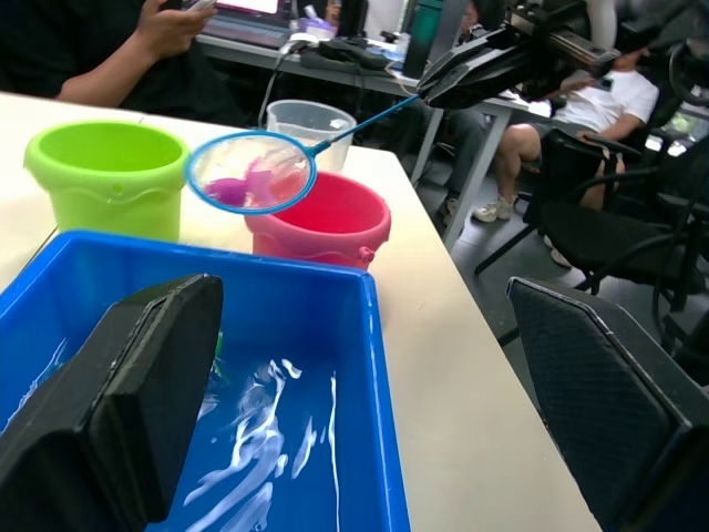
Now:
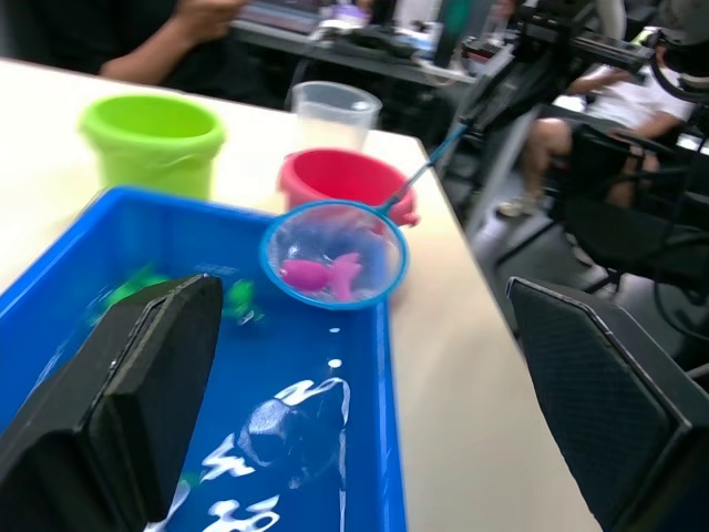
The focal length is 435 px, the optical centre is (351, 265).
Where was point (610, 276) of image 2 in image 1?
[589, 279]
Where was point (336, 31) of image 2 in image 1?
[306, 44]
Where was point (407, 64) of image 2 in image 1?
[379, 76]
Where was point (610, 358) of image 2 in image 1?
on the gripper
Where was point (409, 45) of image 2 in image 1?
[381, 57]
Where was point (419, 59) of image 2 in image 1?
[391, 70]
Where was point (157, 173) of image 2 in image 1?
[117, 209]
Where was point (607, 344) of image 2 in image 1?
on the gripper
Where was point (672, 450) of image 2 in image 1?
on the gripper
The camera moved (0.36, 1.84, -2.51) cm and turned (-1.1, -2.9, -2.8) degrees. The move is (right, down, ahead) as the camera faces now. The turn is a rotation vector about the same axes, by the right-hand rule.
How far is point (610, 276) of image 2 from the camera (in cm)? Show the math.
In image 1: (589, 279)
Lens distortion: small
With the camera's turn undone = (589, 279) rotated by (1.1, 2.9, 2.8) degrees = (617, 283)
Parallax in x = 617 - 610 = 7 px, too small to triangulate
Depth by eye: about 113.0 cm
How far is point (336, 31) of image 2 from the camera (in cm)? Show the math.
In image 1: (306, 44)
Lens distortion: small
With the camera's turn undone = (306, 44) rotated by (1.1, 2.9, 2.8) degrees = (339, 33)
Parallax in x = 339 - 336 = 3 px, too small to triangulate
Depth by eye: about 106.2 cm
